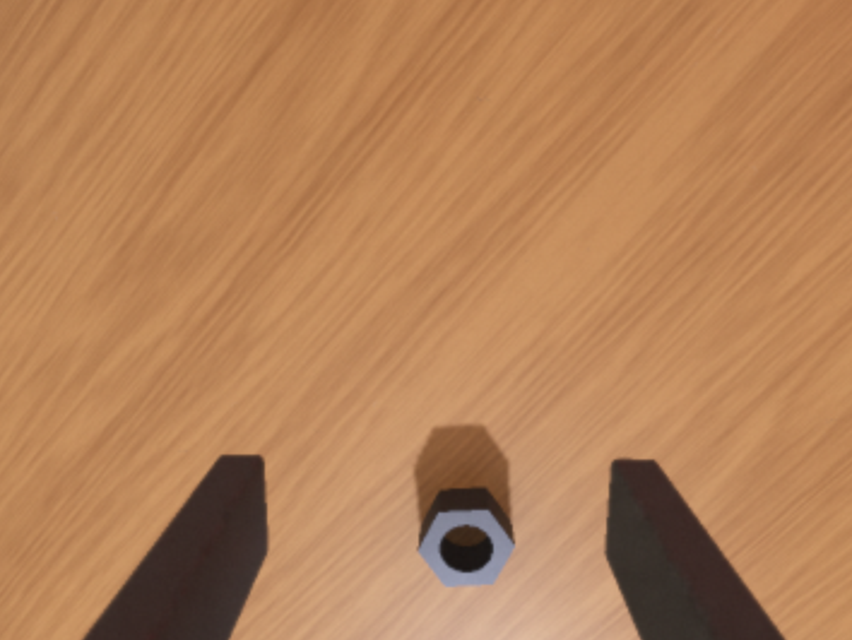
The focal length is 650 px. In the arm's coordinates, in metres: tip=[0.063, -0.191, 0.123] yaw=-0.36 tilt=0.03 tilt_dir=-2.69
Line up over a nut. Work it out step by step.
Nut: pixel (475, 556)
Spot straight below the gripper: (446, 318)
Offset right in the image ≈ 0.013 m
Offset up in the image ≈ -0.096 m
Image right, in the arm's axes = (cos(yaw), sin(yaw)) = (cos(-0.36), sin(-0.36)) = (0.936, -0.352)
Image up, in the arm's axes = (-sin(yaw), cos(yaw)) = (0.352, 0.936)
Move = offset right * image right + offset up * image up = 0.013 * (0.936, -0.352) + (-0.096) * (0.352, 0.936) = (-0.022, -0.094) m
Goal = tip + move = (0.063, -0.191) + (-0.022, -0.094) = (0.041, -0.285) m
Distance to move = sqrt((-0.022)^2 + (-0.094)^2) = 0.097 m
Lined up already (within 0.02 m)? 0.097 >= 0.02, so no
